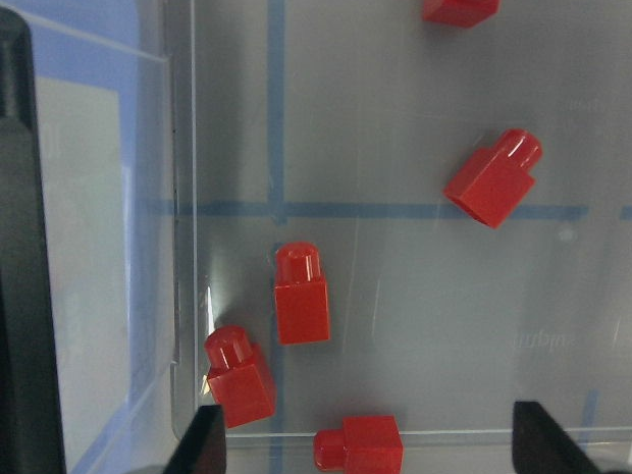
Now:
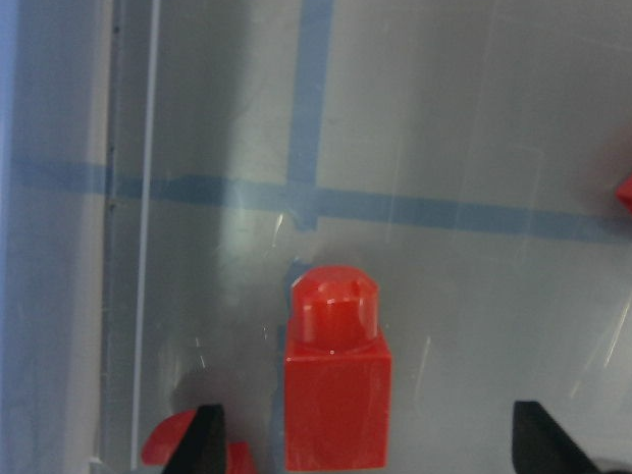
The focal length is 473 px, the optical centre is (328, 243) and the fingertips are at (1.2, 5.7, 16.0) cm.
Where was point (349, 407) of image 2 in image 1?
[307, 309]
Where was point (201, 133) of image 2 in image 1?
[221, 179]
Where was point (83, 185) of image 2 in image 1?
[162, 211]
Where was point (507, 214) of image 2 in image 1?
[384, 208]
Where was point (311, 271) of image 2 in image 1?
[285, 245]
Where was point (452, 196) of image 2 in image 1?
[354, 200]
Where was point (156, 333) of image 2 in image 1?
[205, 286]
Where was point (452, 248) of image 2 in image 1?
[357, 228]
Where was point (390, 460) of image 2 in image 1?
[332, 337]
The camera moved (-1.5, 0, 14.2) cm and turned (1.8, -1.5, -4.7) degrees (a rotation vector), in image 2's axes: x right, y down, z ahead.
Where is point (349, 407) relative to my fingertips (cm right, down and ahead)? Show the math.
Same point in image 1: (307, 309)
Lens distortion: small
Without the rotation = (307, 309) rotated by (-1.8, 1.5, 4.7) degrees = (313, 323)
Parallax in y = 323 - 407 = -84 px
Pixels from centre = 323 - 243 = 80 px
Depth = (focal length · move down - pixels from centre · move ahead) / parallax = (473 · 0 - 80 · 14.2) / (-84) = (0 - 1136) / (-84) = -1136 / (-84) = 13.5 cm
Right of the camera = (x - centre x) · depth / focal length = (349 - 328) · 13.5 / 473 = 0.6 cm
Down from the camera = (y - centre y) · depth / focal length = (407 - 243) · 13.5 / 473 = 4.7 cm
Offset = (right, down, depth) - fingertips = (0.6, 4.7, 13.5) - (1.2, 5.7, 16.0) = (-0.6, -1.0, -2.5) cm
Between the fingers? maybe
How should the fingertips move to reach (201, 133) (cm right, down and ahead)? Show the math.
Same point in image 1: (221, 179)
Lens distortion: small
Without the rotation = (221, 179) rotated by (-1.8, 1.5, 4.7) degrees = (239, 186)
Parallax in y = 186 - 133 = 53 px
Pixels from centre = 186 - 243 = -57 px
Depth = (focal length · move down - pixels from centre · move ahead) / parallax = (473 · 0 - (-57) · 14.2) / 53 = (0 - (-809.4)) / 53 = 809.4 / 53 = 15.3 cm
Right of the camera = (x - centre x) · depth / focal length = (201 - 328) · 15.3 / 473 = -4.1 cm
Down from the camera = (y - centre y) · depth / focal length = (133 - 243) · 15.3 / 473 = -3.6 cm
Offset = (right, down, depth) - fingertips = (-4.1, -3.6, 15.3) - (1.2, 5.7, 16.0) = (-5.3, -9.3, -0.7) cm
Between the fingers? no
